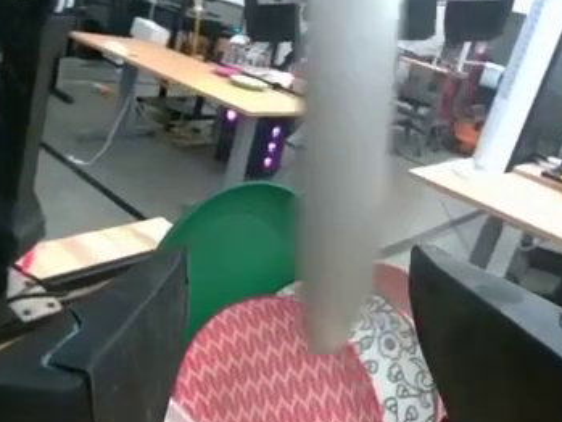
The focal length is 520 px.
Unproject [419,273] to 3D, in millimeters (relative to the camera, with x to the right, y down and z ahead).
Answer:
(27, 12, 103)

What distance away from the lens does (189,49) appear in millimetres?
3965

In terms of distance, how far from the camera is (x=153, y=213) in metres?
2.82

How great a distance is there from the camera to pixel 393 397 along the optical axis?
0.50 metres

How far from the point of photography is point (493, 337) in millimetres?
77

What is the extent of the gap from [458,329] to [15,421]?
6.7 cm

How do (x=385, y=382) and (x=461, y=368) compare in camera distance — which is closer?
(x=461, y=368)

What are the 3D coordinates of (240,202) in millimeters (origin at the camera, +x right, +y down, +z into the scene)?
(-40, -9, 514)

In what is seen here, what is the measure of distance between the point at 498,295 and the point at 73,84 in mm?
4836

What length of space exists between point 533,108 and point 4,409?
2.28 meters

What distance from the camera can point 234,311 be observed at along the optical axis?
1.598ft

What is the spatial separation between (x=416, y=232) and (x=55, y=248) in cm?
308.9

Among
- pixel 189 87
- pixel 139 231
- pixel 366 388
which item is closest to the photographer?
pixel 366 388

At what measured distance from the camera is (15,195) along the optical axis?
0.53 meters

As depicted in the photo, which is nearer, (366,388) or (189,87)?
(366,388)

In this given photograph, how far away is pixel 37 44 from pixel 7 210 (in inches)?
7.11

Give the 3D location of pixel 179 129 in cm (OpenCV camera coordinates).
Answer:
(-81.2, -65.3, 414.0)

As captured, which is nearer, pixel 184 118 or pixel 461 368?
pixel 461 368

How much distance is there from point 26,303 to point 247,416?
0.32 metres

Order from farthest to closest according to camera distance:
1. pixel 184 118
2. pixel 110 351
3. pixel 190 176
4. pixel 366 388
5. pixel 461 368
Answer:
1. pixel 184 118
2. pixel 190 176
3. pixel 366 388
4. pixel 461 368
5. pixel 110 351

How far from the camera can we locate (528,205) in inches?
78.26

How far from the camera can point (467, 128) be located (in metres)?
5.60

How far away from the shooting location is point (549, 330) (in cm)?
7.0
